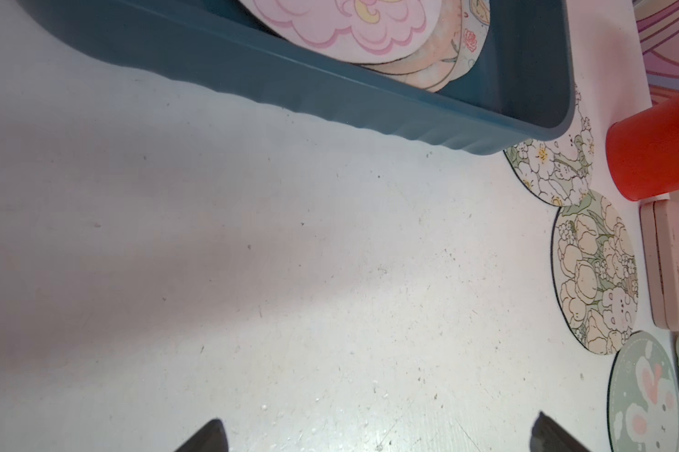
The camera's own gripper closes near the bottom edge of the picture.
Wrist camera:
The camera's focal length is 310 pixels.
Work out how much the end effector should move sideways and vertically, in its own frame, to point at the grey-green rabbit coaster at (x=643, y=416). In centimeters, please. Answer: Go 32.3 centimeters right and 23.6 centimeters down.
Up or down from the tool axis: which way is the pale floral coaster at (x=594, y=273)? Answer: Shift down.
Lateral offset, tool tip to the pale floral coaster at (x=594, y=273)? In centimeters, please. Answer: 25.3 centimeters right or so.
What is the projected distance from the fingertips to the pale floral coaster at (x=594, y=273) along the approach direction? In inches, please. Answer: 9.8 inches in the pointing direction.
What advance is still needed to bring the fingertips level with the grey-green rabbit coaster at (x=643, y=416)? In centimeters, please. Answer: About 19.0 centimeters along the axis.
